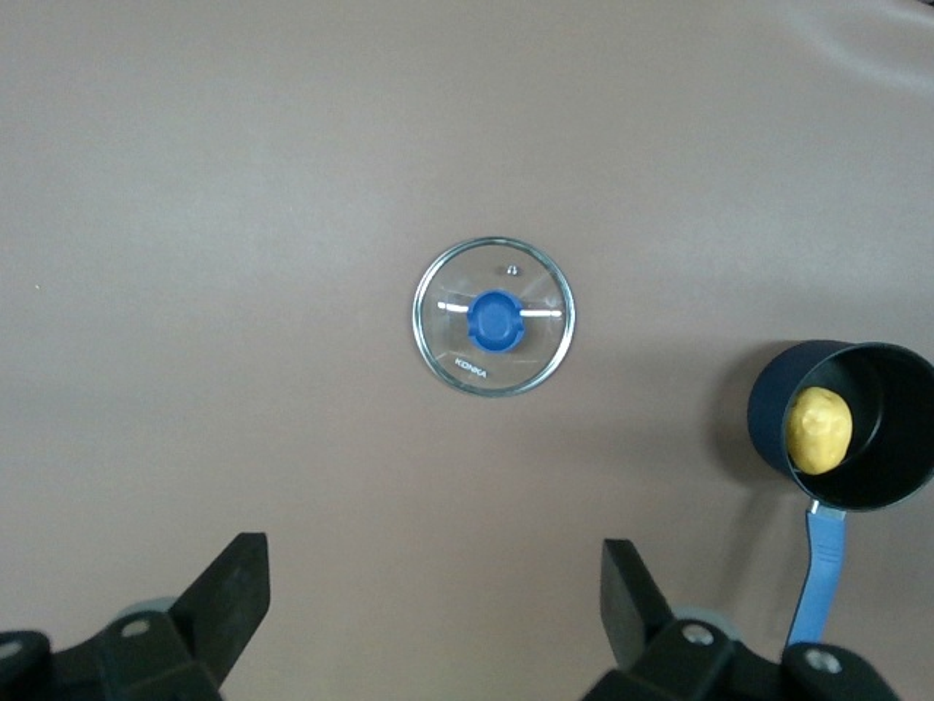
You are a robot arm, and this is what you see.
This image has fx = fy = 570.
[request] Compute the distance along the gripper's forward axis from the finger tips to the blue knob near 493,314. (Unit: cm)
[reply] 40.0 cm in the pointing direction.
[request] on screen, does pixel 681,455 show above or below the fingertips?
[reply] In the image, pixel 681,455 is above the fingertips.
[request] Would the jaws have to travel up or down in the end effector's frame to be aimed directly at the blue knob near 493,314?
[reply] Go up.
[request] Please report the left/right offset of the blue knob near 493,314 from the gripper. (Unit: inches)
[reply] Close to 1.2 in right.
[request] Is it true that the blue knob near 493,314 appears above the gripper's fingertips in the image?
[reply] Yes.
